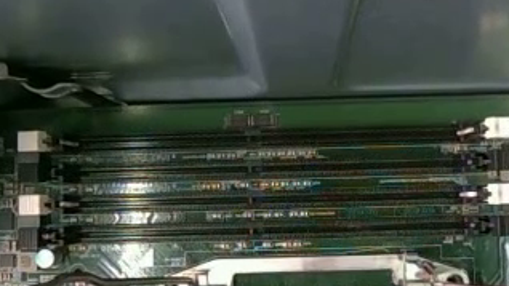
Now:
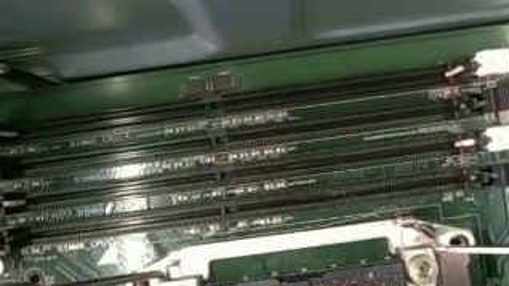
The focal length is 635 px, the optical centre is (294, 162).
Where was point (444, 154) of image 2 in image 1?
[449, 202]
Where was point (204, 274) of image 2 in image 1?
[228, 284]
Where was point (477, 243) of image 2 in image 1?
[471, 283]
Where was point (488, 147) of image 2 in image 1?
[488, 200]
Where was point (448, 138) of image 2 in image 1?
[454, 188]
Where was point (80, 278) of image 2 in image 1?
[119, 276]
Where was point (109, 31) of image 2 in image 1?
[177, 67]
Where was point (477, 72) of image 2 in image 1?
[485, 134]
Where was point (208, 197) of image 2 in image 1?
[239, 217]
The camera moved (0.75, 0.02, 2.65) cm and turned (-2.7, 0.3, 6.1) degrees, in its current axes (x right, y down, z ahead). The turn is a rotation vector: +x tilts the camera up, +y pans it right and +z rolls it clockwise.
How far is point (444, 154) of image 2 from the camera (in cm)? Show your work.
Match in image 1: (449, 202)
Lens distortion: small
Corrected for the turn = (449, 202) rotated by (2.7, -0.3, -6.1) degrees = (447, 156)
Parallax in x = 447 − 444 = 3 px, too small to triangulate
Depth ≈ 18.6 cm
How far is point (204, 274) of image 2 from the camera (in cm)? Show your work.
Match in image 1: (228, 284)
Lens distortion: small
Corrected for the turn = (228, 284) rotated by (2.7, -0.3, -6.1) degrees = (237, 260)
Parallax in x = 237 − 204 = 33 px
Pixels from centre = 237 − 294 = -57 px
Depth = (focal length × move right − pixels from centre × move ahead) / parallax = (635 × 0.75 − (-57) × 2.65) / 33 = (476.25 − (-151.05)) / 33 = 627.3 / 33 = 19.0 cm
